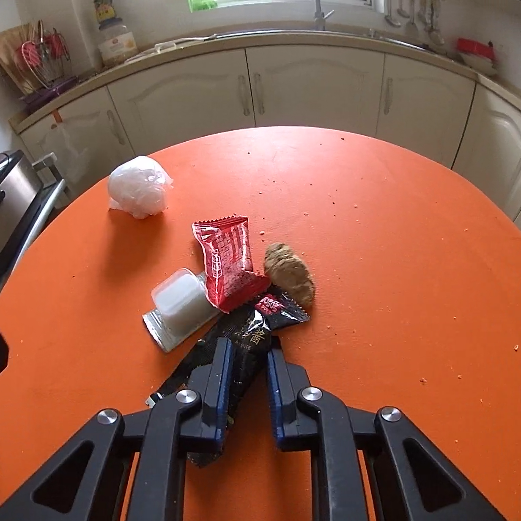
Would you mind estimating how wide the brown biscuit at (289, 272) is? I'd say 20 mm.
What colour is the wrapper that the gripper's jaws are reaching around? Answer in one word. Black
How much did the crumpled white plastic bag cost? Can't tell from the photo
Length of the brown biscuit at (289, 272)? It's about 40 mm long.
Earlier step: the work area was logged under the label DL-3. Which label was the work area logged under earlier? The work area was logged under the label DL-3.
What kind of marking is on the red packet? White printed writing
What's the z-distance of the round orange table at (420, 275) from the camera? Somewhere near 143 mm.
